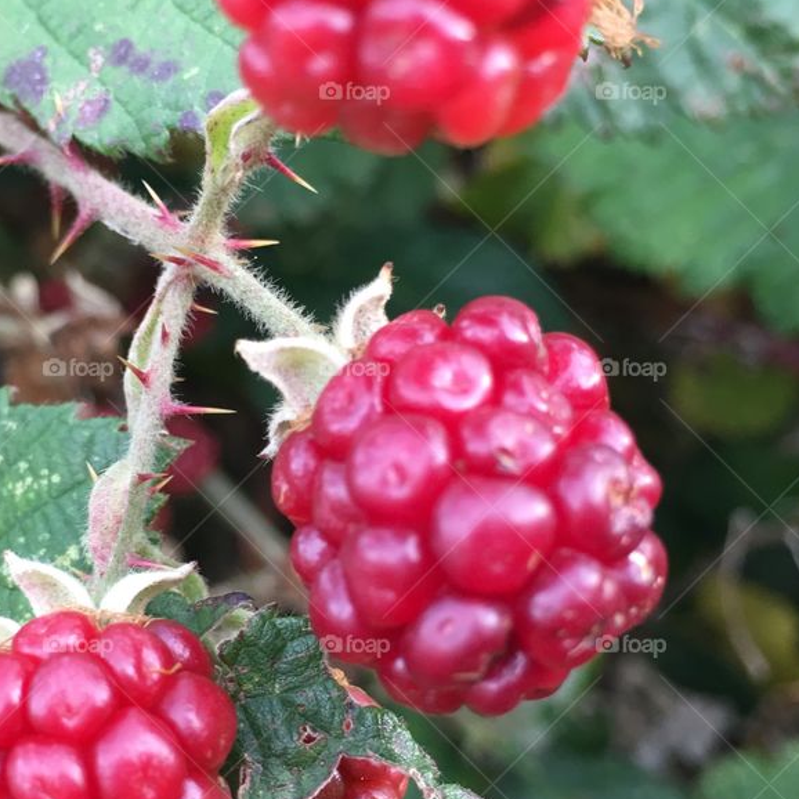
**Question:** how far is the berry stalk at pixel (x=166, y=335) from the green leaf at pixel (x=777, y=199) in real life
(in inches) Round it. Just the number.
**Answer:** 3

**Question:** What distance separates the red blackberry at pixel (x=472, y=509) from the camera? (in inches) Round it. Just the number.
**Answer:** 3

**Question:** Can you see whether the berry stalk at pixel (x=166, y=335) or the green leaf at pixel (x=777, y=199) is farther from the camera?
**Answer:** green leaf

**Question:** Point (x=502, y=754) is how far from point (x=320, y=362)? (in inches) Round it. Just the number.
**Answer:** 3

